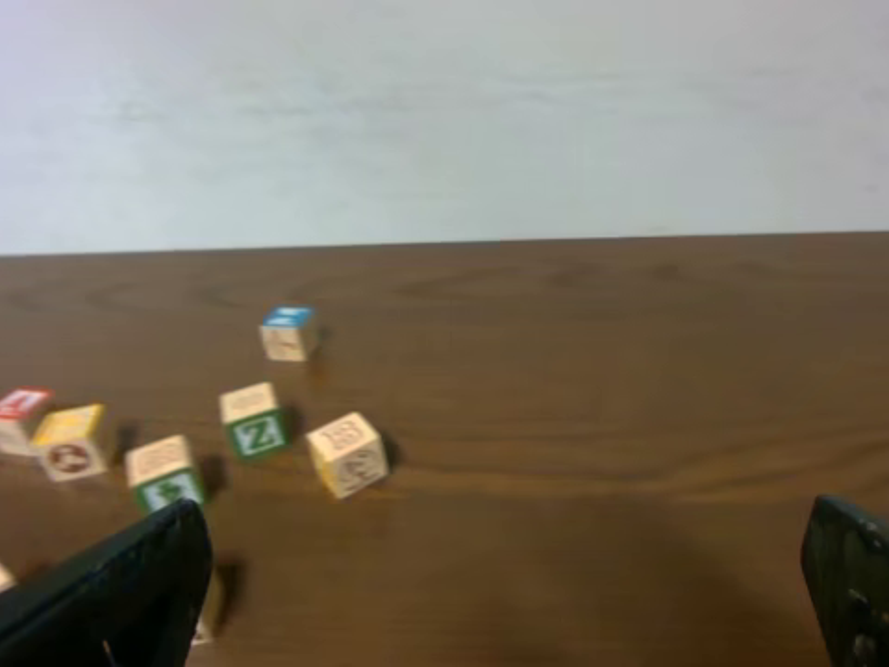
Input: Lateral offset direction of the whitish block located at (349, 460) relative to the TCP: left or right? Reply in plain English.
Output: From what I can see, left.
Input: After a 40 centimeters push forward along its pointing axis, is the end effector still shy of the whitish block located at (349, 460)? Write 1 for yes and 0 for no.
Output: 0
